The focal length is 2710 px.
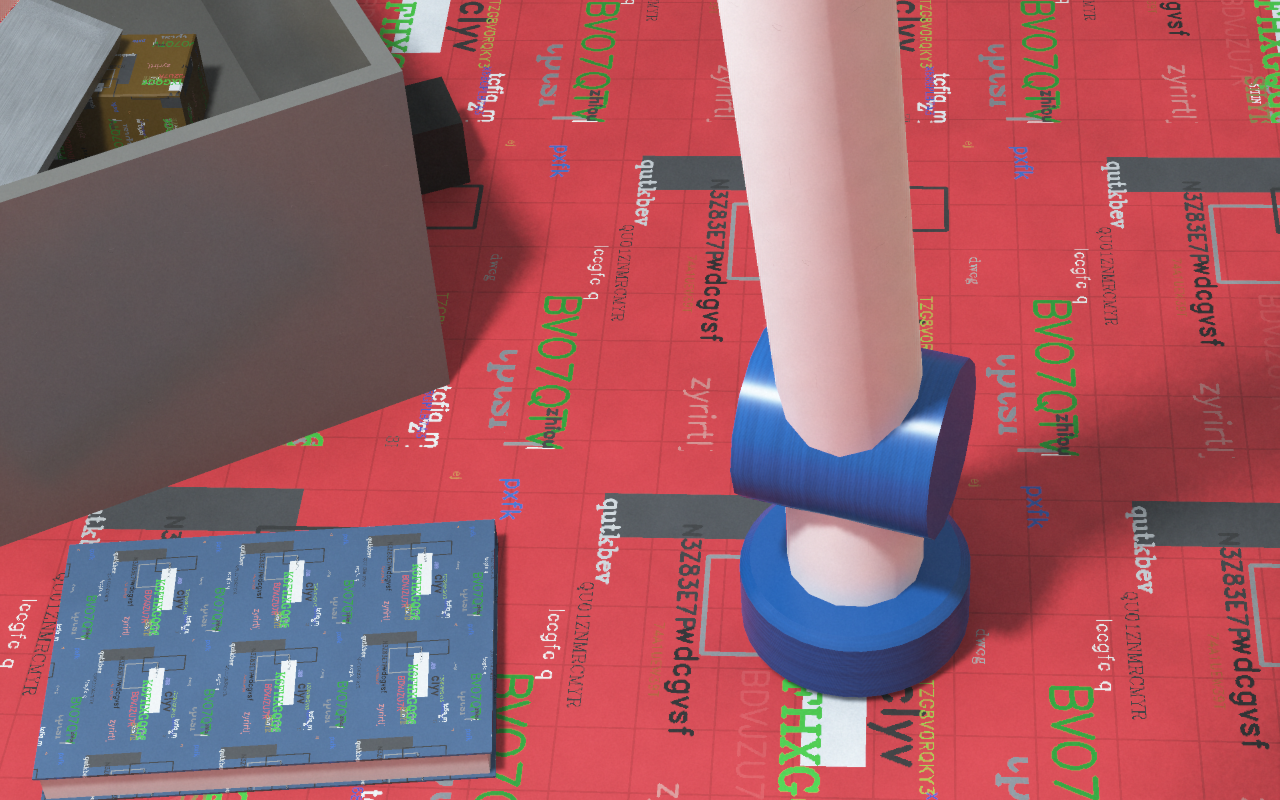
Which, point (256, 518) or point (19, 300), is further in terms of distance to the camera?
point (256, 518)

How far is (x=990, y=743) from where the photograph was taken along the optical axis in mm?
1009

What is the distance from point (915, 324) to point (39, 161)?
1.507 feet

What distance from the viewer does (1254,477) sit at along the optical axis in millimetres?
1095

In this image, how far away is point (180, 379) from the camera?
3.582ft

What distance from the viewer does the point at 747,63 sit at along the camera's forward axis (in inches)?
31.04

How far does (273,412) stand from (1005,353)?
31.0 cm

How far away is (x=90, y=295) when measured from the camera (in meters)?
1.044

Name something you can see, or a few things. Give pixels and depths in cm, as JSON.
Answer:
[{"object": "book", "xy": [273, 662], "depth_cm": 103.6}]

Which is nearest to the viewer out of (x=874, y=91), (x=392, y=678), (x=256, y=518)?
(x=874, y=91)

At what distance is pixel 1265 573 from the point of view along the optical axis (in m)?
1.059

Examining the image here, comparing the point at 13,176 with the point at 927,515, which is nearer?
the point at 927,515

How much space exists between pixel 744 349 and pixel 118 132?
0.321 meters

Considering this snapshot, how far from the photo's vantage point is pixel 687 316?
1.181 m

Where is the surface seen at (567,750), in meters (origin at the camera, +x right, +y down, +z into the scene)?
(-0.027, 0.132, 1.018)

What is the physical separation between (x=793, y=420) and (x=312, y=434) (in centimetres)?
27.2

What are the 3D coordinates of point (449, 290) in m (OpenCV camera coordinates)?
(-0.084, -0.049, 1.201)

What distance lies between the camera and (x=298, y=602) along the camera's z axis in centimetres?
105.7
